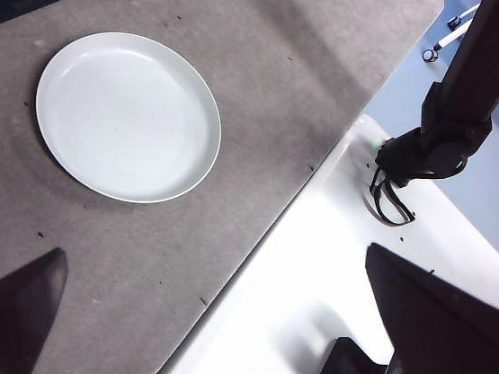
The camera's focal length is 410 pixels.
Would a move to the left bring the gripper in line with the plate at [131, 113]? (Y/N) Y.
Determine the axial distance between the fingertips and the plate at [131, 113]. 30.8 centimetres.
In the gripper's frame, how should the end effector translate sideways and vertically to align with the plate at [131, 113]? 9.1 centimetres to the left, then 3.4 centimetres down.
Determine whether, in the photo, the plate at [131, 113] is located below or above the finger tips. Above.
